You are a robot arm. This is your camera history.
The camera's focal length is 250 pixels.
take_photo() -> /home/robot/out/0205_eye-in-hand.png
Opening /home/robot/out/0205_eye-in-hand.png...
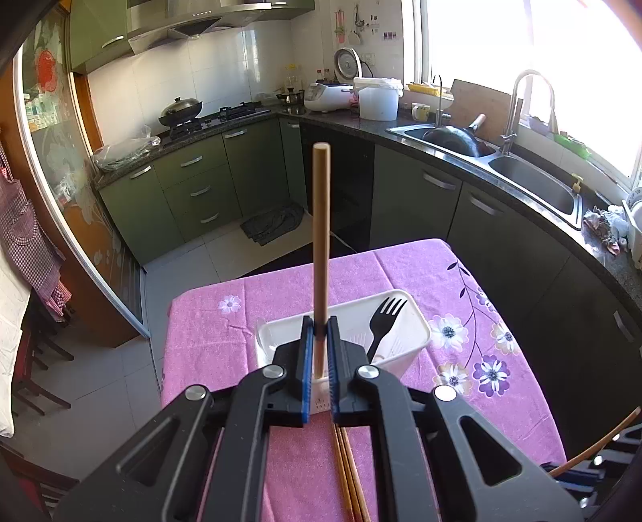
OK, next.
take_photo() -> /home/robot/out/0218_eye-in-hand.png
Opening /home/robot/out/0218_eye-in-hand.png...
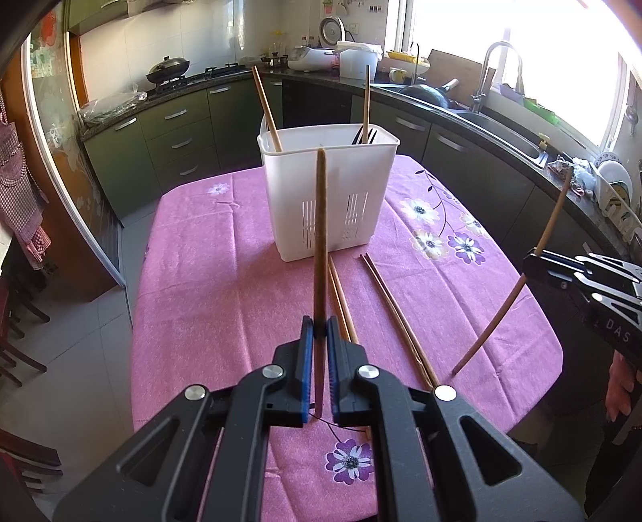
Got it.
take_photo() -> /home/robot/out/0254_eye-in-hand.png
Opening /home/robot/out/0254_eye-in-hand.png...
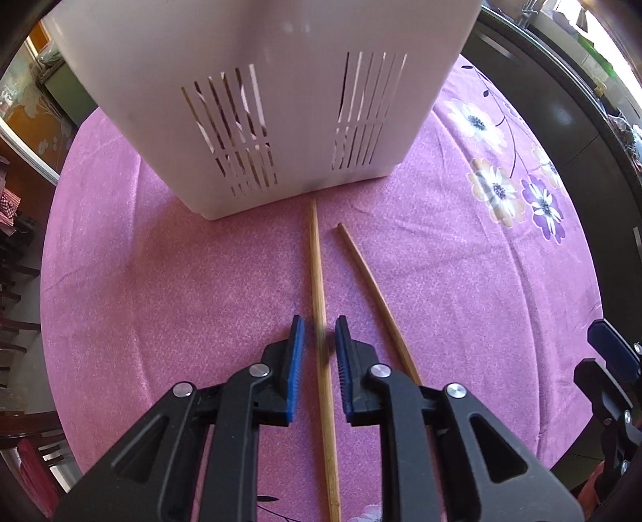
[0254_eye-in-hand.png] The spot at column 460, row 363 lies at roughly 12 cm from the camera.
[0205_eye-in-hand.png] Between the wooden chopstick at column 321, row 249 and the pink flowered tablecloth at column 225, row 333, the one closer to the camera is the wooden chopstick.
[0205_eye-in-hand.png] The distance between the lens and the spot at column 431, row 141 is 81 cm.
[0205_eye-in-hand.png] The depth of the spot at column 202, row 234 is 166 cm.
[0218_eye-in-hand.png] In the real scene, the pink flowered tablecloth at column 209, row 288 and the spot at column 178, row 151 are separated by 155 cm, point to point.
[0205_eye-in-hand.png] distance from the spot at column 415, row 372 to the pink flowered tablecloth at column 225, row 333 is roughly 31 cm
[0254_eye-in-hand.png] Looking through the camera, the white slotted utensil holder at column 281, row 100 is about 7 cm away.
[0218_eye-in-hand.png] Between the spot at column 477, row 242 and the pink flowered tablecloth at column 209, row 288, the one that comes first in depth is the pink flowered tablecloth at column 209, row 288.
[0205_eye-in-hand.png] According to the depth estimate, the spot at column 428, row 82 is 107 cm from the camera.
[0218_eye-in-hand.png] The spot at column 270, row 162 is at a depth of 21 cm.
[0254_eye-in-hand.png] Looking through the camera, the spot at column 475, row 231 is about 15 cm away.
